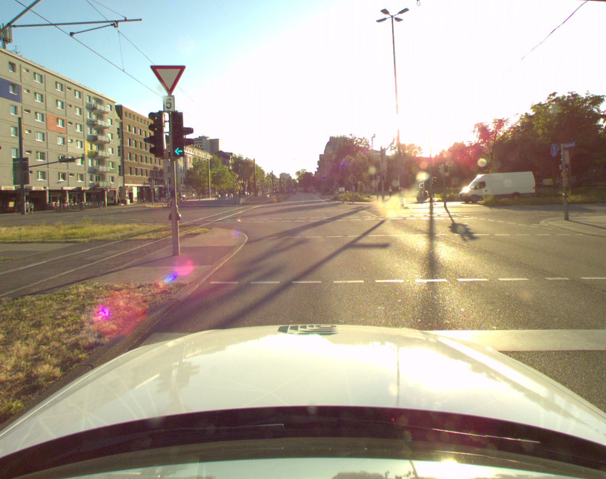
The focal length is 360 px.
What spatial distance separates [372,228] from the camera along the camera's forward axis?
14.1 metres

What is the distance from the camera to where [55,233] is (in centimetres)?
1327

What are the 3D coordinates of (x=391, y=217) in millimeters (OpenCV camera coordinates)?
(4608, -1175, 18683)

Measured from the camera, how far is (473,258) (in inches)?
309

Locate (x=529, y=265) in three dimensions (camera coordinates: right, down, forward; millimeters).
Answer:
(4405, 474, 7130)

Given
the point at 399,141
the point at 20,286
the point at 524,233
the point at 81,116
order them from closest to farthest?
the point at 20,286
the point at 524,233
the point at 399,141
the point at 81,116

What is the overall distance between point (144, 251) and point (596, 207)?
26.0m

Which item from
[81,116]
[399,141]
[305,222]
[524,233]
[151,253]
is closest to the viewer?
[151,253]

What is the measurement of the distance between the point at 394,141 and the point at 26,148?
1936 inches

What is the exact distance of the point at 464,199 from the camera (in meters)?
34.7

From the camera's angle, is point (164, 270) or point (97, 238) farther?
point (97, 238)

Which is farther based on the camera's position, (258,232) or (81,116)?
(81,116)

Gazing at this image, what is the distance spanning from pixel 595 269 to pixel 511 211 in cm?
1673

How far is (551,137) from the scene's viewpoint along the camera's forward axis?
4304cm

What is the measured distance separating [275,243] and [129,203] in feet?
245

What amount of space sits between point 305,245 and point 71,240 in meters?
8.11

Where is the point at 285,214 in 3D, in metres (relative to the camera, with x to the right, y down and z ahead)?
(-1.20, -1.72, 23.77)

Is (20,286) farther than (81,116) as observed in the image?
No

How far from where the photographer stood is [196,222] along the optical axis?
755 inches

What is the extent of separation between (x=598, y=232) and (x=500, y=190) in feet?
78.6

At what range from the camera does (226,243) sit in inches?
417

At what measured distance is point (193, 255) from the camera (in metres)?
8.78

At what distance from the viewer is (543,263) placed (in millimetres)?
7215
